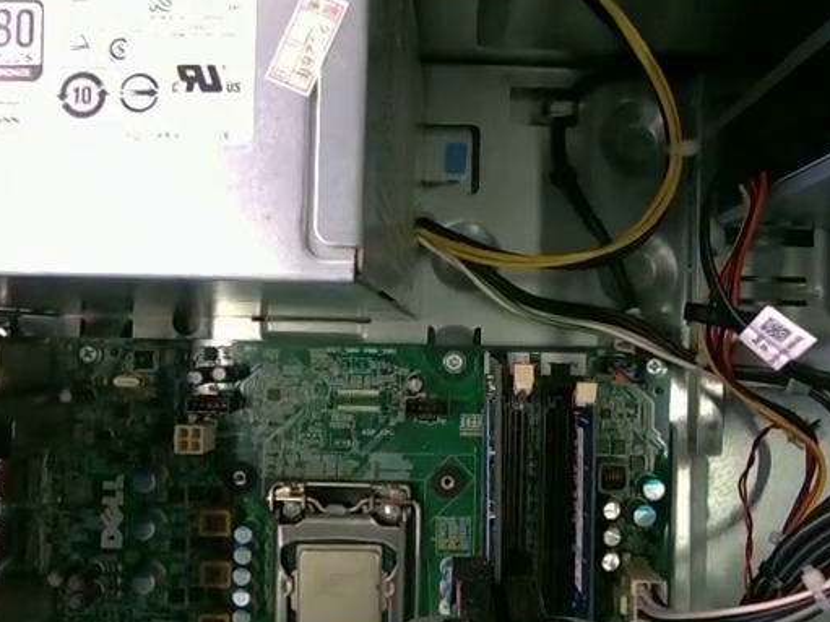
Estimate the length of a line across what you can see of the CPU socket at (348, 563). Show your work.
Real size ≈ 4.9 cm
Opposite edges: (278, 567), (417, 561)
Size in pixels = √((417 − 278)² + (567 − 561)²) = 139 px
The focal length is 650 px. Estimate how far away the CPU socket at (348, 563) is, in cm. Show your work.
Distance = focal length × real size ÷ size in pixels = 650 × 4.9 ÷ 139 = 22.9 cm
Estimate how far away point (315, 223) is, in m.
0.092
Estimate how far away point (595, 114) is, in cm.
24.5
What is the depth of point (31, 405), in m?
0.216
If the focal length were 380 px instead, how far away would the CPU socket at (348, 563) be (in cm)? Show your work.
Distance = focal length × real size ÷ size in pixels = 380 × 4.9 ÷ 139 = 13.4 cm
